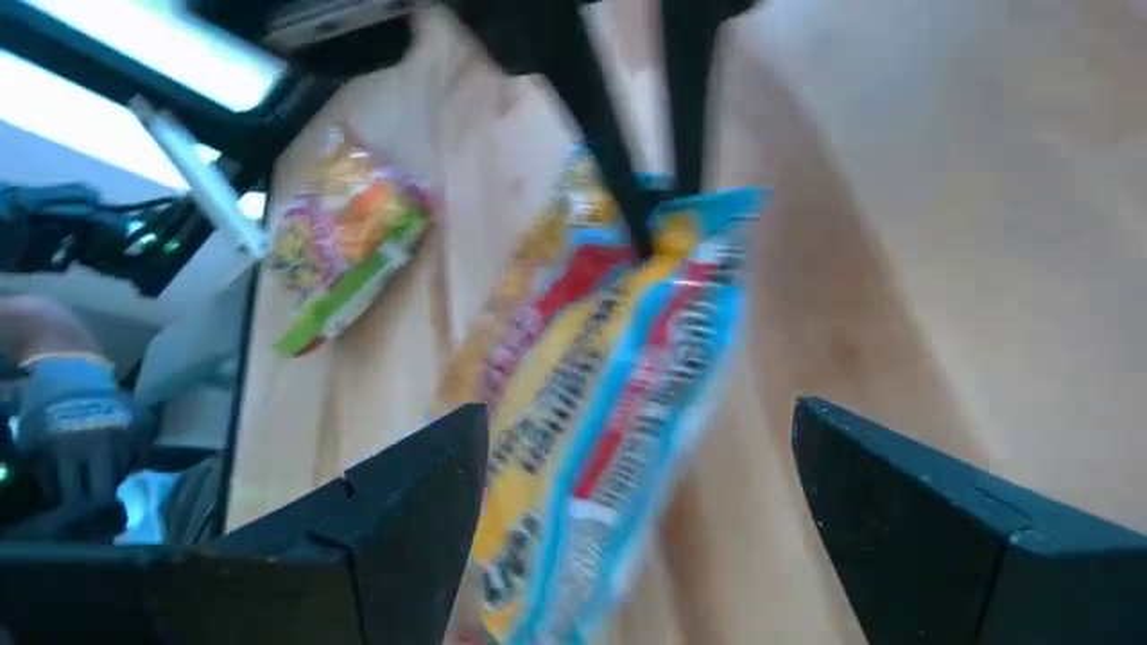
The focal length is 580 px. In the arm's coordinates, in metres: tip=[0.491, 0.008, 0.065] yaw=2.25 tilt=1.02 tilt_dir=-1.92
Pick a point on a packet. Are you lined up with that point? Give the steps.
Packet: at (601, 412)
Where the gripper would land if lowered straight down: (786, 479)
Gap right in the picture ≈ -0.022 m
Gap up in the picture ≈ 0.010 m
Picture right, in the arm's axes = (cos(yaw), sin(yaw)) = (cos(2.25), sin(2.25)) = (-0.628, 0.778)
Picture up, in the arm's axes = (-sin(yaw), cos(yaw)) = (-0.778, -0.628)
Move = gap right × picture right + gap up × picture up = -0.022 × (-0.628, 0.778) + 0.010 × (-0.778, -0.628) = (0.006, -0.023) m
Goal = tip + move = (0.491, 0.008) + (0.006, -0.023) = (0.497, -0.015) m
Length of the move = √(0.006² + (-0.023)²) = 0.024 m
Lined up (within 0.02 m)? 0.024 ≥ 0.02, so no
